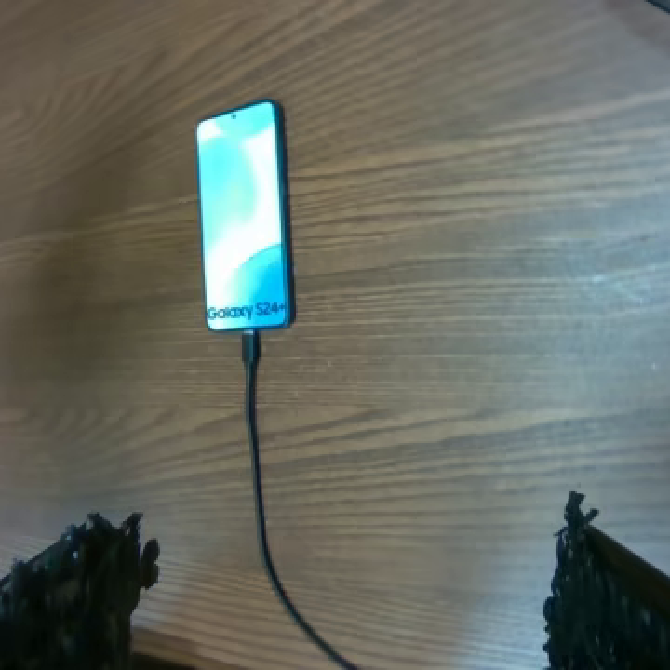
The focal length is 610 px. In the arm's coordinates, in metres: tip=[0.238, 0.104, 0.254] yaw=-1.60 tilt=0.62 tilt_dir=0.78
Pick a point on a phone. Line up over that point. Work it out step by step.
Phone: pixel (239, 136)
Where the gripper would land: (577, 389)
Offset right in the picture ≈ -0.228 m
Offset up in the picture ≈ 0.167 m
Picture right, in the arm's axes = (cos(yaw), sin(yaw)) = (cos(-1.60), sin(-1.60)) = (-0.029, -1.000)
Picture up, in the arm's axes = (-sin(yaw), cos(yaw)) = (1.000, -0.029)
Move = offset right · picture right + offset up · picture up = -0.228 · (-0.029, -1.000) + 0.167 · (1.000, -0.029) = (0.174, 0.223) m
New position = tip + move = (0.238, 0.104) + (0.174, 0.223) = (0.412, 0.327) m
Distance to move = √(0.174² + 0.223²) = 0.283 m
Already lined up (within 0.02 m)? 0.283 ≥ 0.02, so no
